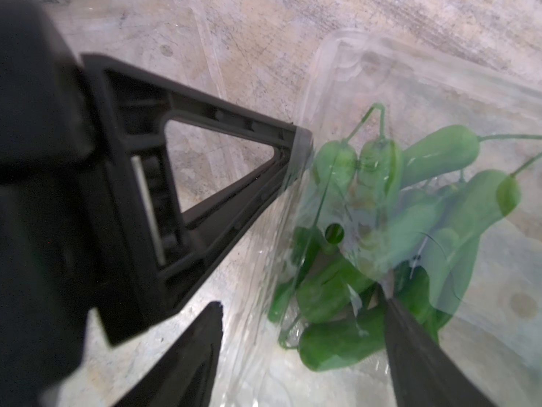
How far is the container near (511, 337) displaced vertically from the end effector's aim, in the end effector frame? 6.3cm down
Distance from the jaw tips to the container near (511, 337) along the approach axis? Approx. 3.4cm
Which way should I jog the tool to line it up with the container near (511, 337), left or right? Right
